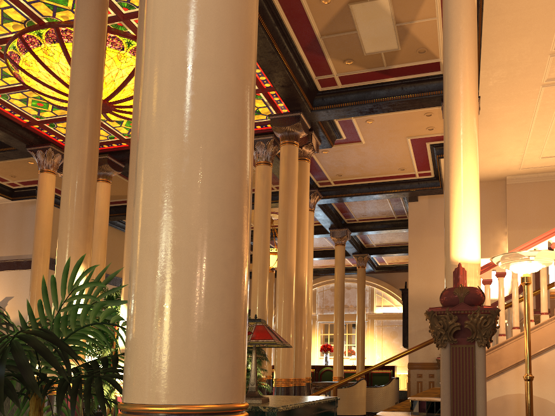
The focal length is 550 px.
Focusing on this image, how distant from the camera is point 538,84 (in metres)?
10.5

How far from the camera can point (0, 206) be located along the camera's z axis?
17616 millimetres

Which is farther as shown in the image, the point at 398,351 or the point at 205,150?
the point at 398,351

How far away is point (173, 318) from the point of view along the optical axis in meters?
1.45

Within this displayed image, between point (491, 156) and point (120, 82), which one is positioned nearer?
point (120, 82)

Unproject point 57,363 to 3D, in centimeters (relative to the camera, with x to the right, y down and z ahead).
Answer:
(-61, 43, 151)

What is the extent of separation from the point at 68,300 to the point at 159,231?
23.7 inches

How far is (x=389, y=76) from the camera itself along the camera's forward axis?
33.3 ft

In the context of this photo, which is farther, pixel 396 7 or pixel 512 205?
pixel 512 205

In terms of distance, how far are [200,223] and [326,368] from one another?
904 inches

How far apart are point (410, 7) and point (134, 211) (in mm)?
7676

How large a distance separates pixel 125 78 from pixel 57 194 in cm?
841

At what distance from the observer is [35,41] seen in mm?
9176

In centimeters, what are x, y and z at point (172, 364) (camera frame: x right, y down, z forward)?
(-27, 41, 142)

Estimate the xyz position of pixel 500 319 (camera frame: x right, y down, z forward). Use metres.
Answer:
(2.19, 1.07, 5.18)

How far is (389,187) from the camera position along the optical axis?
1517 cm

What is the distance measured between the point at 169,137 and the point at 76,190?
484 cm

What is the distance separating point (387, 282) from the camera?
26514 mm

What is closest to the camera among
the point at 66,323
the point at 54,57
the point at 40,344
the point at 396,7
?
the point at 40,344

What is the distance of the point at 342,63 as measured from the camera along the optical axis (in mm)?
9813

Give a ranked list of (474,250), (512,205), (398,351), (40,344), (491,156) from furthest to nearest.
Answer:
(398,351)
(512,205)
(491,156)
(474,250)
(40,344)

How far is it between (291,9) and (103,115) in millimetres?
4022

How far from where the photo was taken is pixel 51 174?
1267 centimetres
